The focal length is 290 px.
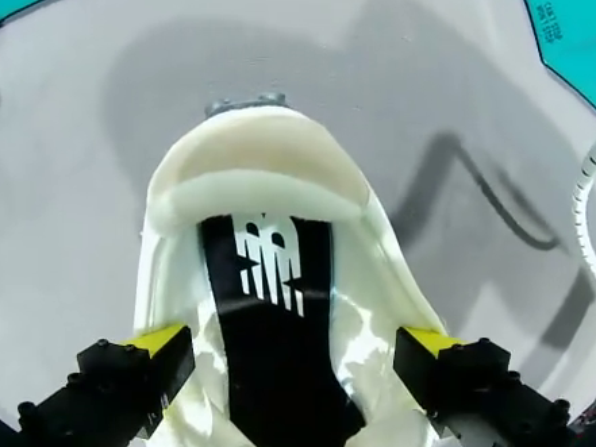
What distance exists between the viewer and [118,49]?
14.4 cm

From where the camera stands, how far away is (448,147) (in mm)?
178

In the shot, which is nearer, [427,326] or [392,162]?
[427,326]

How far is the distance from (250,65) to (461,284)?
215 millimetres

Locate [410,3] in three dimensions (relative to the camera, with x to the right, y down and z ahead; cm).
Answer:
(8.8, -17.1, 16.1)

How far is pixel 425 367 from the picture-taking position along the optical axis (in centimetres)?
7.7

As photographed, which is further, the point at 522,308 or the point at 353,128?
the point at 522,308

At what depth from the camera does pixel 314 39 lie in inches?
6.26

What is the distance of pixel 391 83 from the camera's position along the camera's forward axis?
0.168 metres

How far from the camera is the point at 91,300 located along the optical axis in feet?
0.529

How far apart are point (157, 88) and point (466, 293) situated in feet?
0.874

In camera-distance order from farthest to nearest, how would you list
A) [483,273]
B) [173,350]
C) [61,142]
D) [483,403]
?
[483,273], [61,142], [173,350], [483,403]

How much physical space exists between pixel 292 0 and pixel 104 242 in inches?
8.16

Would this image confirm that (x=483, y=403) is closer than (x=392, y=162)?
Yes

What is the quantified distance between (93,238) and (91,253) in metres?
0.011

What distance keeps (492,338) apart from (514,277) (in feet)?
0.195

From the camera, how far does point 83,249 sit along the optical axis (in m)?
0.157

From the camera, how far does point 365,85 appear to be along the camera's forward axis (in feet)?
0.546

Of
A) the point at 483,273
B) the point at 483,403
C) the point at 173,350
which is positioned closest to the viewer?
the point at 483,403

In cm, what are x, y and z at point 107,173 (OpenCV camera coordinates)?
(-12.3, -3.3, 15.4)

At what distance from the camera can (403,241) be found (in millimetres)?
181

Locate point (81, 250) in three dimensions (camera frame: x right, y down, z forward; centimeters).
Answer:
(-15.0, 1.8, 15.7)

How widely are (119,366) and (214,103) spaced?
148 millimetres
